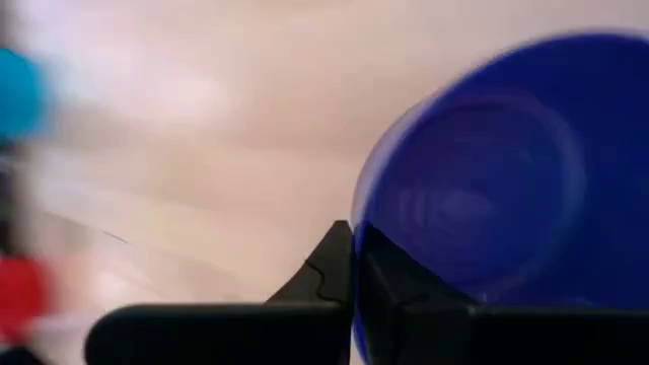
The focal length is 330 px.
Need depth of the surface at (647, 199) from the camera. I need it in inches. 4.5 in
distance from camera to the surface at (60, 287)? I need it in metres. 0.463 m
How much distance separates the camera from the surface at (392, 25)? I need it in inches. 7.0 in
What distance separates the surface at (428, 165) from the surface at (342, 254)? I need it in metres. 0.070 m
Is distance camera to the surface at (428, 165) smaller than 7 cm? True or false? False
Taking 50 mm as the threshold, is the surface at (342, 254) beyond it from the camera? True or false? True
